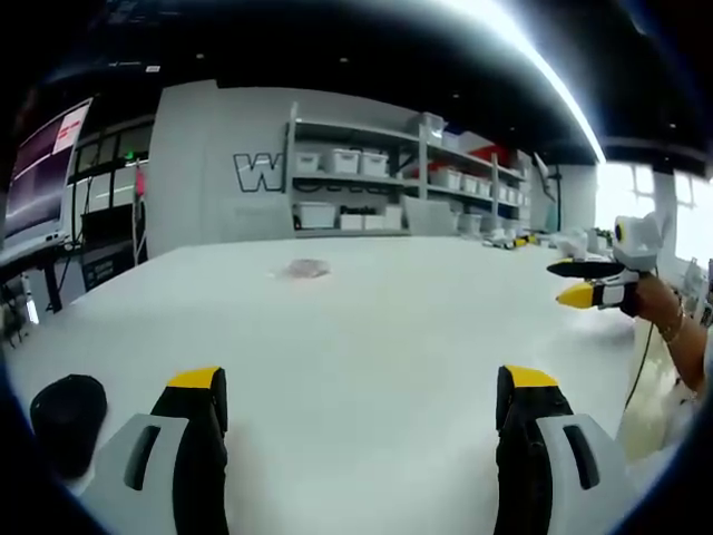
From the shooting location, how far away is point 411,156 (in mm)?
3081

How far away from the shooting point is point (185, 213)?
1.98 m

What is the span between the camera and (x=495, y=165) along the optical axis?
2.88 metres

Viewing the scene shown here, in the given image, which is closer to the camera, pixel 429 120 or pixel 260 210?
pixel 260 210

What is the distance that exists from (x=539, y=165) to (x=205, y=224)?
3309 millimetres

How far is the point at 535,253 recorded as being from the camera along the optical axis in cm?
89.5

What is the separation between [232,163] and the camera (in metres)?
2.20

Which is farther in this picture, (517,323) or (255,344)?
(517,323)

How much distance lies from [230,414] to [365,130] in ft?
8.69

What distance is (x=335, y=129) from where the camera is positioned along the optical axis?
2.18 meters

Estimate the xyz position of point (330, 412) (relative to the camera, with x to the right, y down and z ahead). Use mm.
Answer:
(-19, 93, 129)

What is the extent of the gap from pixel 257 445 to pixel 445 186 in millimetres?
3215

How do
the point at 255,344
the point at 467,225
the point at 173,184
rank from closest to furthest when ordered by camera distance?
the point at 255,344, the point at 173,184, the point at 467,225

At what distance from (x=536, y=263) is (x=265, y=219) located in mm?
1377

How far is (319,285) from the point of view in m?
0.40

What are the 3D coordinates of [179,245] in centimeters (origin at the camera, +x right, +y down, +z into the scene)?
(-195.5, -23.4, 199.6)

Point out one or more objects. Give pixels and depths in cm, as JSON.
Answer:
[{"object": "white table", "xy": [368, 334], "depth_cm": 23.5}]

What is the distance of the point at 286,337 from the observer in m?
0.22
